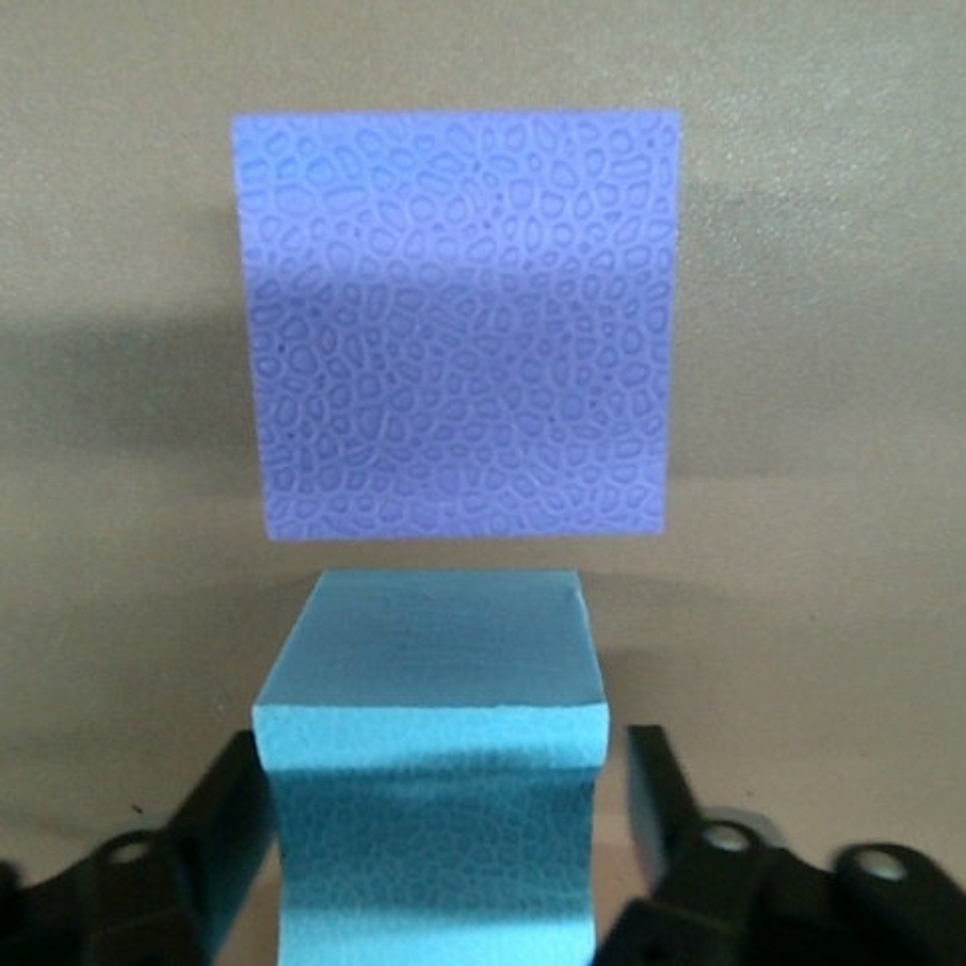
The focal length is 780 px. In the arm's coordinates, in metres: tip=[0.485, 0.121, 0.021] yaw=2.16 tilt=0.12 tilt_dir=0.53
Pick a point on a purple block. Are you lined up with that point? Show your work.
Purple block: at (459, 325)
Going straight down, the gripper lands at: (453, 769)
Gap right in the image ≈ 0.005 m
Gap up in the image ≈ 0.093 m
Image right, in the arm's axes = (cos(yaw), sin(yaw)) = (cos(2.16), sin(2.16)) = (-0.556, 0.831)
Image up, in the arm's axes = (-sin(yaw), cos(yaw)) = (-0.831, -0.556)
Move = gap right * image right + gap up * image up = 0.005 * (-0.556, 0.831) + 0.093 * (-0.831, -0.556) = (-0.080, -0.048) m
New position = tip + move = (0.485, 0.121) + (-0.080, -0.048) = (0.405, 0.073) m
Distance to move = sqrt((-0.080)^2 + (-0.048)^2) = 0.093 m
Lined up (within 0.02 m)? 0.093 >= 0.02, so no
